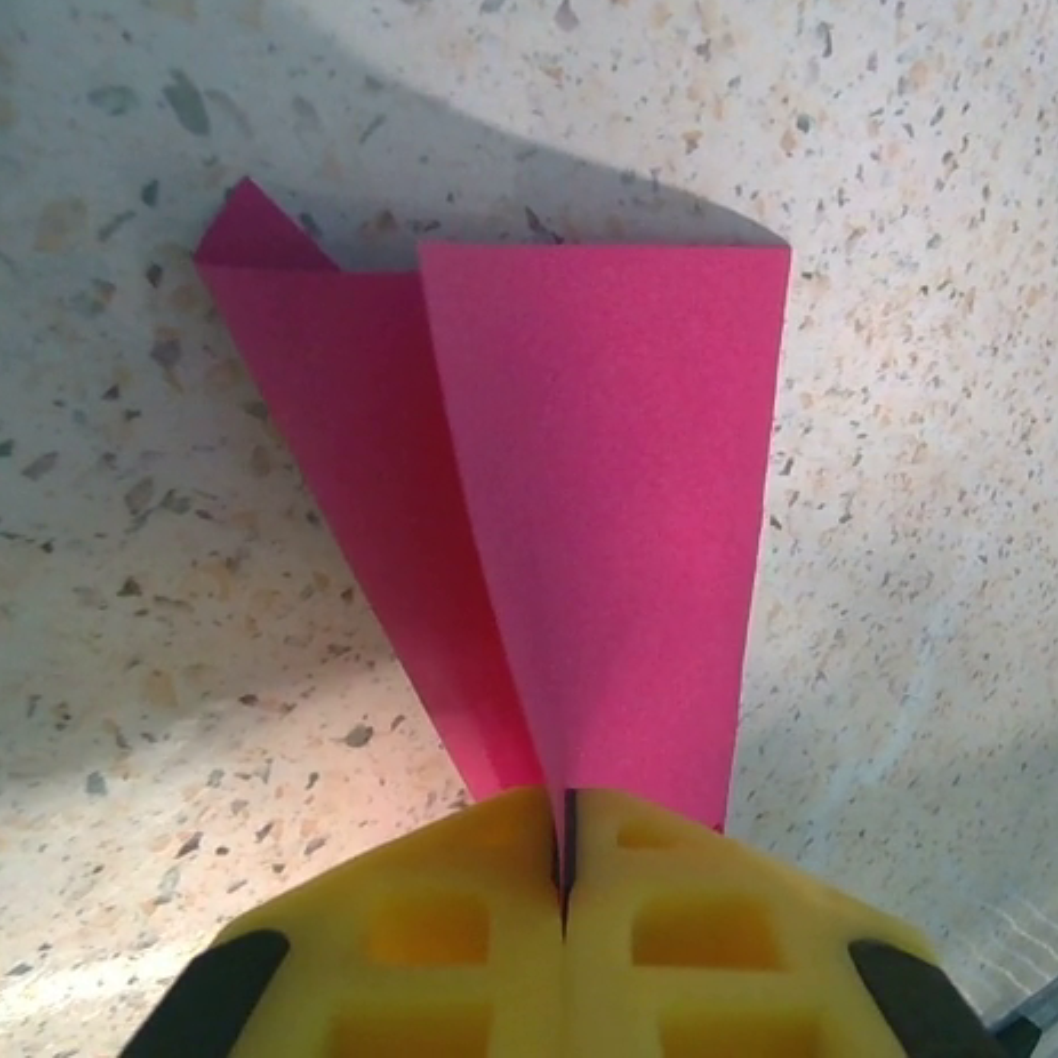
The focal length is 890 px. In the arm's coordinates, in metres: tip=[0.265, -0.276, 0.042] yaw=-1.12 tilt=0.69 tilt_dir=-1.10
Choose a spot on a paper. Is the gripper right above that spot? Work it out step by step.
Paper: pixel (588, 490)
Where the gripper would land: (427, 700)
Error right in the image ≈ 0.024 m
Error up in the image ≈ 0.023 m
Image right, in the arm's axes = (cos(yaw), sin(yaw)) = (cos(-1.12), sin(-1.12)) = (0.436, -0.900)
Image up, in the arm's axes = (-sin(yaw), cos(yaw)) = (0.900, 0.436)
Move = error right × image right + error up × image up = 0.024 × (0.436, -0.900) + 0.023 × (0.900, 0.436) = (0.031, -0.012) m
Target = tip + move = (0.265, -0.276) + (0.031, -0.012) = (0.296, -0.288) m
Distance to move = √(0.031² + (-0.012)²) = 0.033 m
Lined up (within 0.02 m)? 0.033 ≥ 0.02, so no
